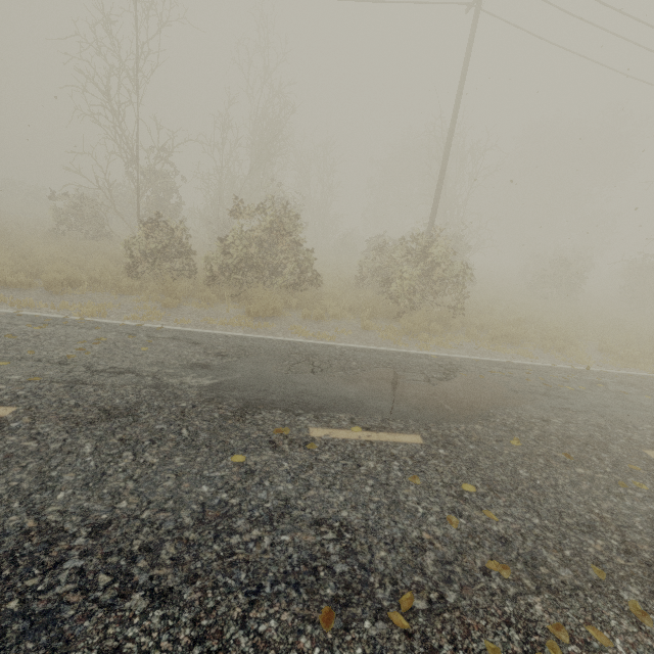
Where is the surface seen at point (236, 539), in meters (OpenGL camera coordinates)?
(-0.76, -1.77, -2.73)

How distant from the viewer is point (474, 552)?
2922 millimetres

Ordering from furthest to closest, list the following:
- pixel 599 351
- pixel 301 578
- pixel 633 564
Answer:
pixel 599 351 → pixel 633 564 → pixel 301 578

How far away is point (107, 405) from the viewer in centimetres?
416

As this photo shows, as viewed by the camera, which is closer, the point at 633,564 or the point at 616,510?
the point at 633,564

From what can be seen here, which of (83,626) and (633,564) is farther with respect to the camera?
(633,564)

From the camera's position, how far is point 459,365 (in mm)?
7398

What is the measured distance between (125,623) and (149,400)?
2.69 meters

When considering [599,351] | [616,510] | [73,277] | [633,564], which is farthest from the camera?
[599,351]

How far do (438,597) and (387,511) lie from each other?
0.78 metres

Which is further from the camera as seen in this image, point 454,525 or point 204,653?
point 454,525

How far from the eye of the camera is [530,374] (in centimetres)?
744

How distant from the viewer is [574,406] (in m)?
6.04

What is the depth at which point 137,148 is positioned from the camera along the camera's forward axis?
1358cm

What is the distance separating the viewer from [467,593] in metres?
2.59

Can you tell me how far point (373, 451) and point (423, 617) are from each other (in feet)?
5.72

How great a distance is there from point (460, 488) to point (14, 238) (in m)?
19.8

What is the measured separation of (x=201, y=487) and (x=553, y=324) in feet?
42.4

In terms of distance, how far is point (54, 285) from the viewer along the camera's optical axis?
887cm

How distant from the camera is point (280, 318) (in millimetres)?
9609

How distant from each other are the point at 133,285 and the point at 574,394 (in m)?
11.8

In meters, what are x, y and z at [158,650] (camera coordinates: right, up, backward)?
(-1.04, -2.00, -2.02)
